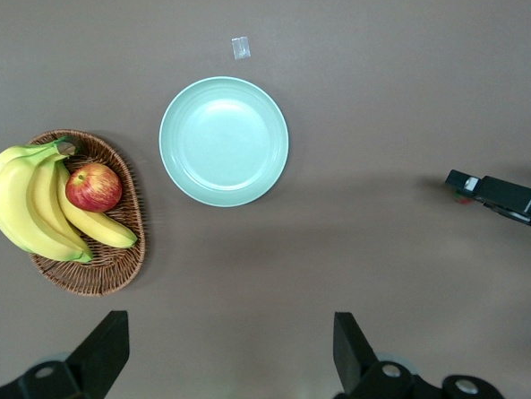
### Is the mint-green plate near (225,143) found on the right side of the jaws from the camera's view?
no

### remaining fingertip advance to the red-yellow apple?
about 34.3 centimeters

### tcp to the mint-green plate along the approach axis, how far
about 39.1 centimeters

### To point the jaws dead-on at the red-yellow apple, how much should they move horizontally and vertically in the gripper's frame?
left: 22.5 centimeters, then up: 3.2 centimeters

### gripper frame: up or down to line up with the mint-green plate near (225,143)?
up

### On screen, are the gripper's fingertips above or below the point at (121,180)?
below

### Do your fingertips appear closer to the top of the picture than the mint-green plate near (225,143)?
no

